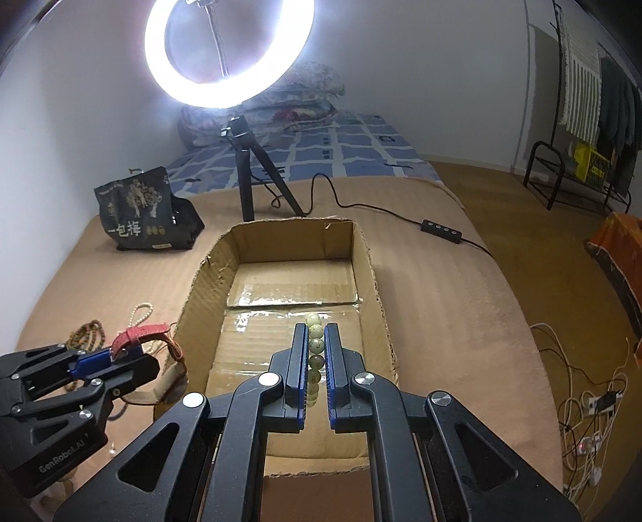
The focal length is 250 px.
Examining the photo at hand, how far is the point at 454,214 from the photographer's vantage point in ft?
1.317

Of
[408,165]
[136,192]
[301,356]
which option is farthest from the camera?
[408,165]

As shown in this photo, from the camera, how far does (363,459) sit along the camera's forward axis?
0.149 meters

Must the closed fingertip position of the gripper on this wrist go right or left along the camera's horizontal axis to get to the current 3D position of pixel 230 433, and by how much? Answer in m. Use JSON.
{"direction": "left", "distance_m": 0.024}

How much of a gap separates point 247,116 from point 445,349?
1.105m

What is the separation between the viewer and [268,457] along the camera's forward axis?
0.156 metres

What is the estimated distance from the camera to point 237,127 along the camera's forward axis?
29.0 centimetres

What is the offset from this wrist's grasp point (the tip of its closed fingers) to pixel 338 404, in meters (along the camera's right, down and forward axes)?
(0.006, 0.007, -0.059)

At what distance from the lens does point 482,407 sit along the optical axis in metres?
0.168

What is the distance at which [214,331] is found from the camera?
0.243 meters

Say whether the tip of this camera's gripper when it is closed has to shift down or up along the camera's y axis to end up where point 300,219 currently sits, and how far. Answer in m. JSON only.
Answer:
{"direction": "up", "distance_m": 0.094}

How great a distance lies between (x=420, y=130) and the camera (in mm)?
1328

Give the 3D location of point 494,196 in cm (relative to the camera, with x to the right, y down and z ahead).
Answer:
(103.0, -40.4, 110.7)

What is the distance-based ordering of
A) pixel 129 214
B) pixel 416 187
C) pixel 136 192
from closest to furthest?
pixel 136 192 < pixel 129 214 < pixel 416 187

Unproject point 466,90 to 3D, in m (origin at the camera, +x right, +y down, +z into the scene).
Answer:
(0.966, -1.132, 1.065)

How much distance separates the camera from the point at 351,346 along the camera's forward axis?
0.232 metres

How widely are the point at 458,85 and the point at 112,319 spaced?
6.212ft

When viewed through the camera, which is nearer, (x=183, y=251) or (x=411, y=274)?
(x=411, y=274)

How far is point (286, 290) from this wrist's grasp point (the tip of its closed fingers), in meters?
0.165

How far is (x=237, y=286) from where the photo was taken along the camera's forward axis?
0.298 m

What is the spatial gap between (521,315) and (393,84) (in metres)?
1.478

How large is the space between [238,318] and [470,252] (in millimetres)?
338

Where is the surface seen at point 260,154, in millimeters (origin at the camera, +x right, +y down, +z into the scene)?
(-81, -162, 324)

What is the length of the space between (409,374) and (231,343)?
184 millimetres

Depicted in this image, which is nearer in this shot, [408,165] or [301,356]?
[301,356]

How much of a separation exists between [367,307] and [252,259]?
17.2cm

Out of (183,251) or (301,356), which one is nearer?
(301,356)
